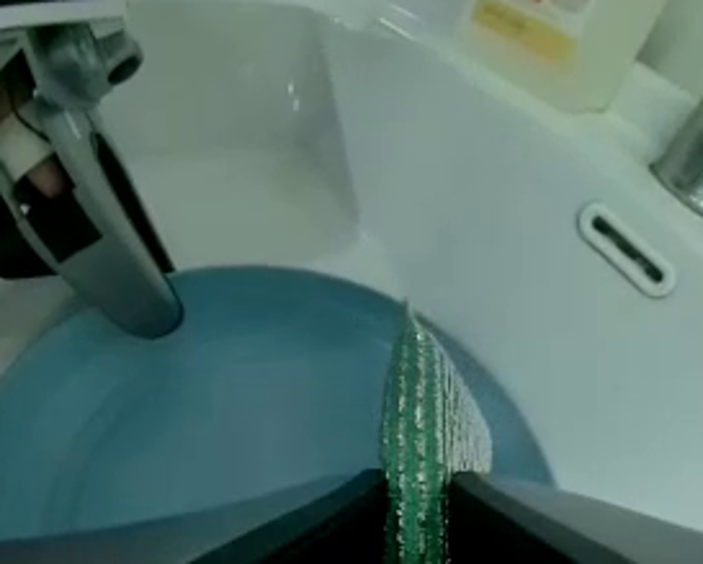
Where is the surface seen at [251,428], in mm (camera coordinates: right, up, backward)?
(-50, -70, -183)

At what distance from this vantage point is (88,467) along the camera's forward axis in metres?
0.16

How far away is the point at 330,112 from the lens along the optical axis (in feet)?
0.95

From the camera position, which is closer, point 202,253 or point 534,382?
point 534,382

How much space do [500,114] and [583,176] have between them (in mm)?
57

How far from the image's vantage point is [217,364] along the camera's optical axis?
0.638 ft

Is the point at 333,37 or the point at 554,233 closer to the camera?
the point at 554,233

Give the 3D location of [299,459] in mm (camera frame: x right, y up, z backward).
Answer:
(-26, -83, -176)

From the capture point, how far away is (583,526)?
0.202 ft

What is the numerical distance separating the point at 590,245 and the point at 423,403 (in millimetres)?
111

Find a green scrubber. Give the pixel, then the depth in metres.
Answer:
[418, 562], 0.092 metres

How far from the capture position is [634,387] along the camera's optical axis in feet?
0.46

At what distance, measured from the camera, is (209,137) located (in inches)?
11.32

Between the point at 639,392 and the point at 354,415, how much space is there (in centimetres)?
13.7

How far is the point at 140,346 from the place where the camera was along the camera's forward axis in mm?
179

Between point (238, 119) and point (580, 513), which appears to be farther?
point (238, 119)

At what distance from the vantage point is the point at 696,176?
0.14m

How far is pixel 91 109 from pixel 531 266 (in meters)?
0.22
